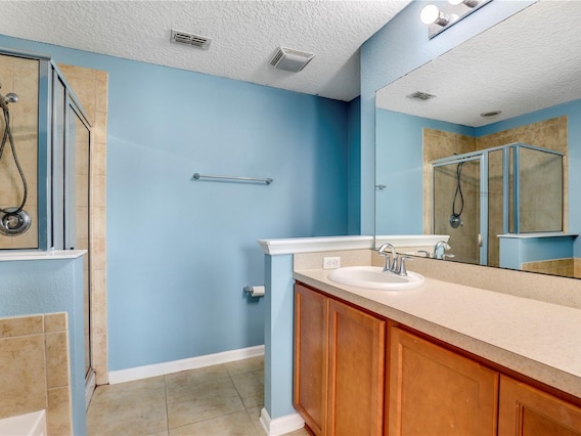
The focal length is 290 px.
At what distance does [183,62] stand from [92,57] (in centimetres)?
61

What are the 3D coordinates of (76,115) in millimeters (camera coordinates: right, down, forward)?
(-1240, -596, 1690)

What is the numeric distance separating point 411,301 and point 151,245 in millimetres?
1898

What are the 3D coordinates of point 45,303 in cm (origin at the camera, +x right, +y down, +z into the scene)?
(-100, 35, 119)

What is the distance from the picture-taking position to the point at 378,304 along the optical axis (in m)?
1.02

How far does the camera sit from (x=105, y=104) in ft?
6.83

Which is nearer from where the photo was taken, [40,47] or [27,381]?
[27,381]

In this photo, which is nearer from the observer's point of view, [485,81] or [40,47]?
[485,81]

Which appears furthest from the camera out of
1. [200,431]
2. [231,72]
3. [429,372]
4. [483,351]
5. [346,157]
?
[346,157]

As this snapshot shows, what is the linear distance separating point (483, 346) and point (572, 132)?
2.82 feet

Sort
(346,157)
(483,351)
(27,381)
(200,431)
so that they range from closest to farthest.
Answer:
(483,351) < (27,381) < (200,431) < (346,157)

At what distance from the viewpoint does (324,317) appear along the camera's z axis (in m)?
1.34

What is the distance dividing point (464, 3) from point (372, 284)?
1349 mm

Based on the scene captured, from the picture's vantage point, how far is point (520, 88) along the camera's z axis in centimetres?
114

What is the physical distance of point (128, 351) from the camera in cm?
212

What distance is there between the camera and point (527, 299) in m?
1.04

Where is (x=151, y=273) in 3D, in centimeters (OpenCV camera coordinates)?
(-105, 42, 220)

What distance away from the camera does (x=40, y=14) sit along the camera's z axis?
1687 millimetres

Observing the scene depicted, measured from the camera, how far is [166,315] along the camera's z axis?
223cm

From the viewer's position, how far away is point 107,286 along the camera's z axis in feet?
6.82

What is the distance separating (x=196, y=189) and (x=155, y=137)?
49 centimetres

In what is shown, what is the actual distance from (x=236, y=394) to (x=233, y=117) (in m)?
2.11

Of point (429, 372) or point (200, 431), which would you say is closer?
point (429, 372)
